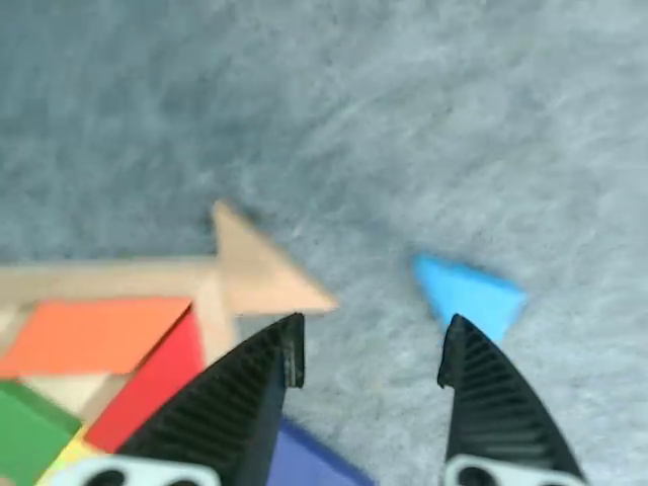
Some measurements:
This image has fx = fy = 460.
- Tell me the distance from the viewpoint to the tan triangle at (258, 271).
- 13.6 centimetres
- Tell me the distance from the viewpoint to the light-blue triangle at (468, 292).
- 13.7 centimetres
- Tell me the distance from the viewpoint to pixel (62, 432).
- 15.9 centimetres
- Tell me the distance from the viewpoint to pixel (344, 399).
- 16.3 centimetres
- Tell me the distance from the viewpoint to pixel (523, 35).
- 11.9 centimetres
